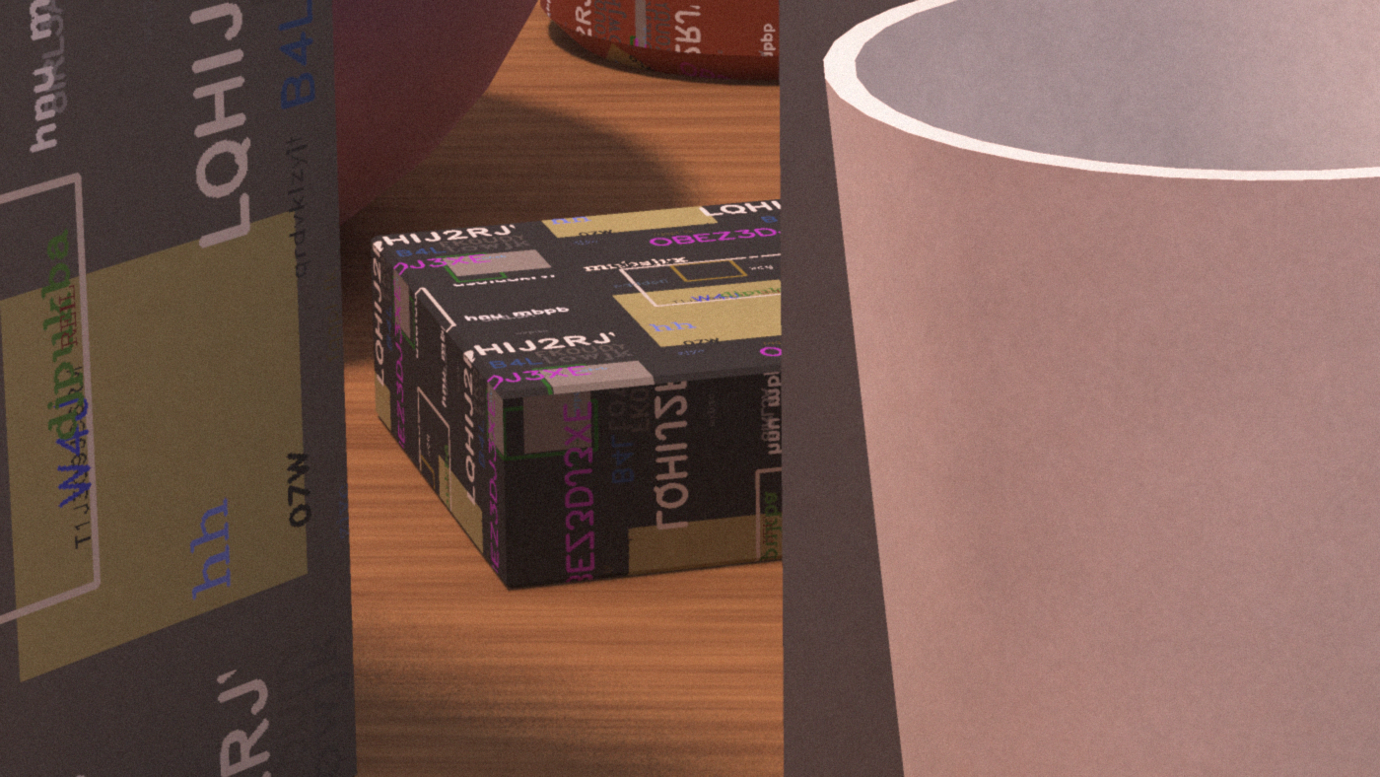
Which sits closer to the camera, the point at (404,423) or the point at (1042,552), in this frame?
A: the point at (404,423)
B: the point at (1042,552)
B
Which sits closer to the camera, the point at (1107,278) or the point at (647,14), in this frame?
A: the point at (647,14)
B: the point at (1107,278)
B
Which sits closer to the camera, the point at (949,177) or the point at (640,733), in this frame?
A: the point at (949,177)
B: the point at (640,733)
A
Checking: how far is the point at (52,401) from my camera right now?
A: 60.1 cm
B: 38.3 cm
C: 94.2 cm
D: 147.8 cm
A
